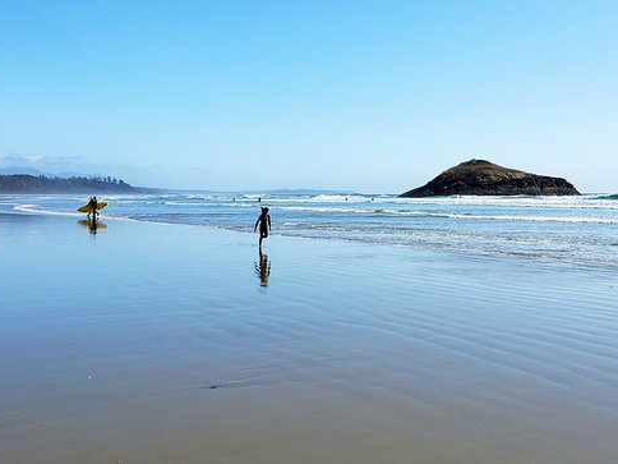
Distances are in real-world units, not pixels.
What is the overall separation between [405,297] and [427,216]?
30601 millimetres

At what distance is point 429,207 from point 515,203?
415 inches

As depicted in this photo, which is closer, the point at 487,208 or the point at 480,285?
the point at 480,285

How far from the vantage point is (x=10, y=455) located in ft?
13.0

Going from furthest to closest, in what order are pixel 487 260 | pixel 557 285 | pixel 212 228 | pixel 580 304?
pixel 212 228 → pixel 487 260 → pixel 557 285 → pixel 580 304

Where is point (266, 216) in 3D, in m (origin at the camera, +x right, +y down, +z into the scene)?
(-1.33, -0.48, 20.00)

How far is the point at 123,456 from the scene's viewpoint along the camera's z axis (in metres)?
3.92

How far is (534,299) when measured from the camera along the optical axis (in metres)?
9.68

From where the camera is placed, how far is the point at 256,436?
13.8ft

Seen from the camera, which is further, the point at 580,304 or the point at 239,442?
the point at 580,304

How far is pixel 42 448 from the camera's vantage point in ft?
13.4

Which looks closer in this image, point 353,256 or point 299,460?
point 299,460

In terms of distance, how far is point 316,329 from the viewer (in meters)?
7.62

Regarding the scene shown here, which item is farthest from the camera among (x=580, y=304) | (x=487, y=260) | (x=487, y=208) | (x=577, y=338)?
(x=487, y=208)

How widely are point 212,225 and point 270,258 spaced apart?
658 inches

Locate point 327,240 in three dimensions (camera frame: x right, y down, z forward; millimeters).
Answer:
(669, 318, 22226)

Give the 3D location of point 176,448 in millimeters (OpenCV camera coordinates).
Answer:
(-821, 1351, 4014)

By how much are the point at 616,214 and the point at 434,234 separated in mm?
20099

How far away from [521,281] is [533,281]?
0.72 feet

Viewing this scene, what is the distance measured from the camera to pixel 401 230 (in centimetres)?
2754

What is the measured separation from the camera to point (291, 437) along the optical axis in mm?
4167

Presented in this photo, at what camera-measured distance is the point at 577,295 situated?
32.7ft

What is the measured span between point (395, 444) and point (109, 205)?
7065cm
